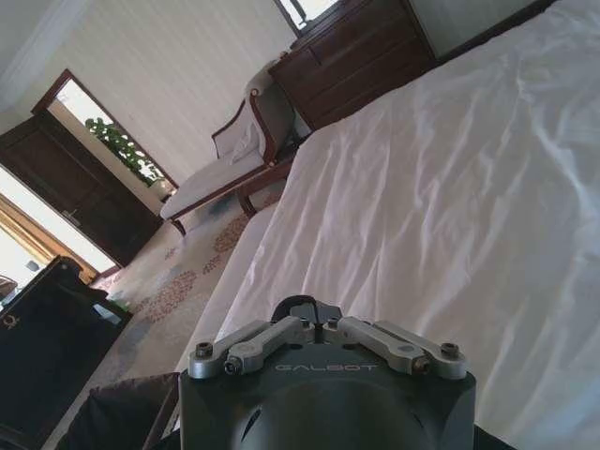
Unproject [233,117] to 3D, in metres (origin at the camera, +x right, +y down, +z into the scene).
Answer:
(-0.613, -1.100, 3.634)

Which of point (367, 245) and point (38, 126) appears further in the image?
point (38, 126)

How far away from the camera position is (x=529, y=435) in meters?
0.41

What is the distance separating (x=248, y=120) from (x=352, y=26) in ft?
3.63

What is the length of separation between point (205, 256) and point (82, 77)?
2446 millimetres

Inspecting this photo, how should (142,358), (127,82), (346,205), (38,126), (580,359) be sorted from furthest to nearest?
1. (38,126)
2. (127,82)
3. (142,358)
4. (346,205)
5. (580,359)

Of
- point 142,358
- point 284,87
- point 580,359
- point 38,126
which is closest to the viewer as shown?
point 580,359

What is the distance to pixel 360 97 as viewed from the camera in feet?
9.48

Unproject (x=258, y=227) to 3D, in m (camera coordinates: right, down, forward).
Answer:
(-0.180, -0.004, 1.778)

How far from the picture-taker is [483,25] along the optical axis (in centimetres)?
280.7

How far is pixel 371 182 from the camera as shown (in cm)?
103.1

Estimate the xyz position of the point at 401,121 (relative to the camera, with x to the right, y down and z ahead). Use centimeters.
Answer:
(35.4, -35.7, 121.9)

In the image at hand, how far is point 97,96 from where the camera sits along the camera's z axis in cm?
390.6

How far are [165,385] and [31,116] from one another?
4636 mm

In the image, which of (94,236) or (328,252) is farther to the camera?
(94,236)

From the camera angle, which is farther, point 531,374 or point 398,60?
point 398,60

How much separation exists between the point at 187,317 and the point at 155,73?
2504 mm

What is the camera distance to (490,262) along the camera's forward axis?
60.4 centimetres

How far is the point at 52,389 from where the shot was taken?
2.65 meters

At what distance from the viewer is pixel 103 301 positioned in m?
3.18

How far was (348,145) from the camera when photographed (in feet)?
4.40

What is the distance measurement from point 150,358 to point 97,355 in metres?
0.86

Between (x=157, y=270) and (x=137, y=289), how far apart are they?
10.07 inches
